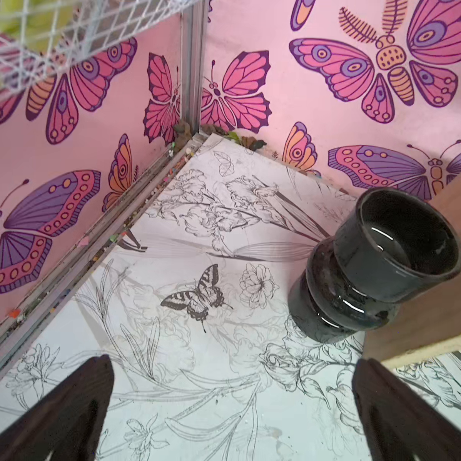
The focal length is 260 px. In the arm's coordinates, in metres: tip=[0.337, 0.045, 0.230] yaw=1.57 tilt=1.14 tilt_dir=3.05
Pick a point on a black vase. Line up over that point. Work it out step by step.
Black vase: at (374, 263)
Where the gripper would land: (192, 418)
Gap right in the picture ≈ 0.125 m
Gap up in the picture ≈ 0.086 m
Picture right, in the arm's axes = (cos(yaw), sin(yaw)) = (cos(1.57), sin(1.57)) = (0.001, 1.000)
Picture up, in the arm's axes = (-sin(yaw), cos(yaw)) = (-1.000, 0.001)
Move = gap right * picture right + gap up * picture up = 0.125 * (0.001, 1.000) + 0.086 * (-1.000, 0.001) = (-0.086, 0.125) m
Goal = tip + move = (0.337, 0.045) + (-0.086, 0.125) = (0.251, 0.170) m
Distance to move = sqrt((-0.086)^2 + 0.125^2) = 0.152 m
Lined up before moving (within 0.02 m)? 0.152 >= 0.02, so no
